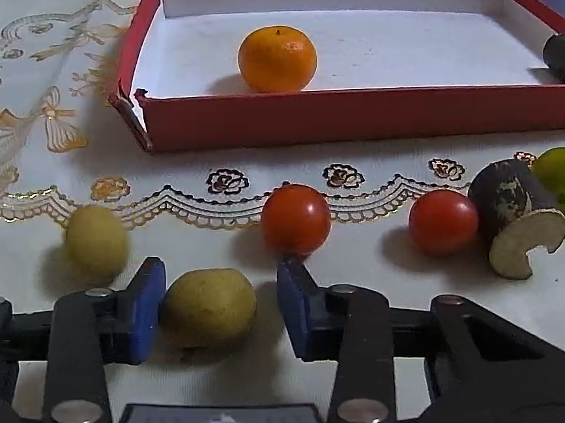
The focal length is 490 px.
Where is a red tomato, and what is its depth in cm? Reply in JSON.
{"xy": [296, 214], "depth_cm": 17.6}
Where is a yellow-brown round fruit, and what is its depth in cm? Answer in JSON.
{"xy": [209, 308], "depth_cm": 13.3}
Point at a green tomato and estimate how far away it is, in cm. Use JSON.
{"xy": [564, 170], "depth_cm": 17.8}
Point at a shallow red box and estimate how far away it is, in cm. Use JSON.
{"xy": [419, 55], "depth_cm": 32.6}
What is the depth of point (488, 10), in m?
0.394
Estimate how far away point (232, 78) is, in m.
0.301
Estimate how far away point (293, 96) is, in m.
0.219
